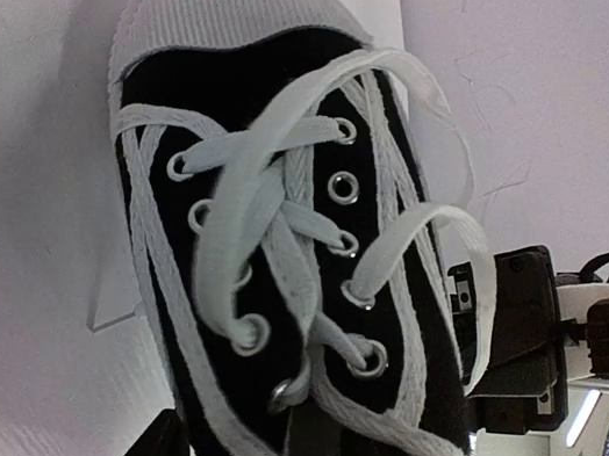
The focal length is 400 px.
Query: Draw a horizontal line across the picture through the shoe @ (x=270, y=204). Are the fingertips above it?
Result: No
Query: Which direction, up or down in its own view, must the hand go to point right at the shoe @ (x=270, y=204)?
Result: Up
